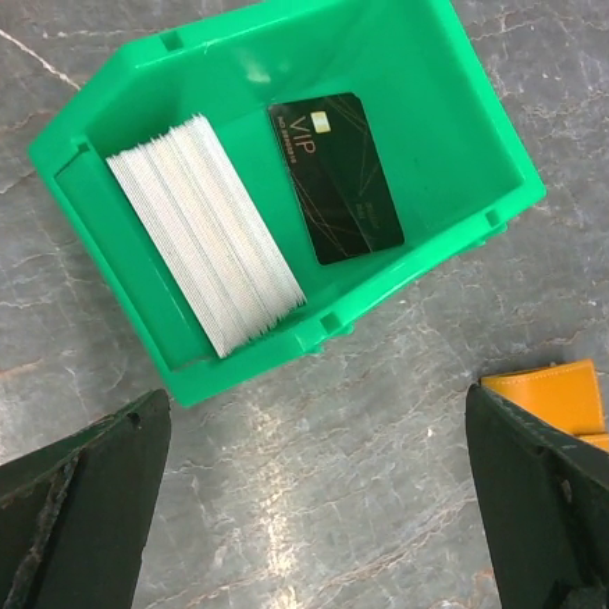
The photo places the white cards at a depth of 206 mm.
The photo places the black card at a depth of 289 mm.
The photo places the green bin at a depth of 246 mm.
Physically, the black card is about 87 mm in length.
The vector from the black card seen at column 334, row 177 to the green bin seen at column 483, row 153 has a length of 79 mm.
